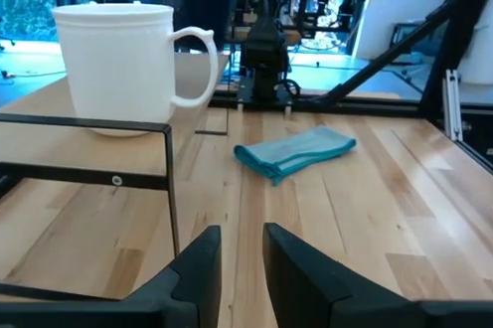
Prompt: Up or down relative to the camera picture to get the arm pointing at the white mug located at 115,36?
Response: up

Prompt: need to line the fingers up with the white mug located at 115,36, which way, left or right?
Response: left

Prompt: Moving forward 200 mm along where it's aimed, does the hand stay short of the white mug located at 115,36? Answer yes or no.
Response: No

